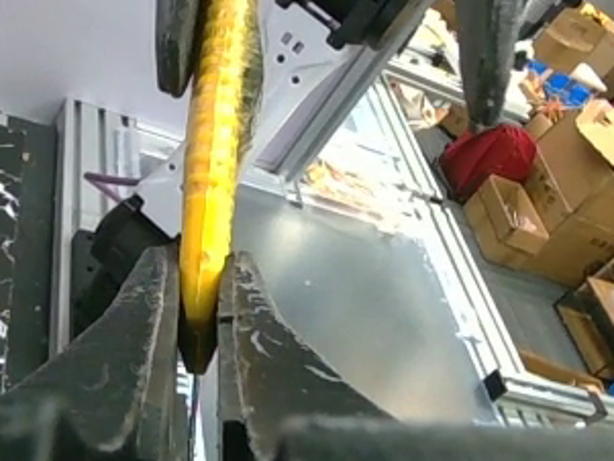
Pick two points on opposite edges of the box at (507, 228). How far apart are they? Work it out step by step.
Actual size ≈ 30.8 cm
Edge pixels: (483, 186), (527, 262)
Size in pixels = √((527 - 483)² + (262 - 186)²) = 88 px
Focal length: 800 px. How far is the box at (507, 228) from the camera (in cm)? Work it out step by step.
Distance = focal length × actual size / size in pixels = 800 × 30.8 / 88 = 280.0 cm
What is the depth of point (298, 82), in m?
0.577
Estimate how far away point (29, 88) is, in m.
0.918
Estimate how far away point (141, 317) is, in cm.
10.6
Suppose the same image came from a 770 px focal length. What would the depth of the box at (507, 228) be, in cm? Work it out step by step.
Distance = focal length × actual size / size in pixels = 770 × 30.8 / 88 = 269.5 cm
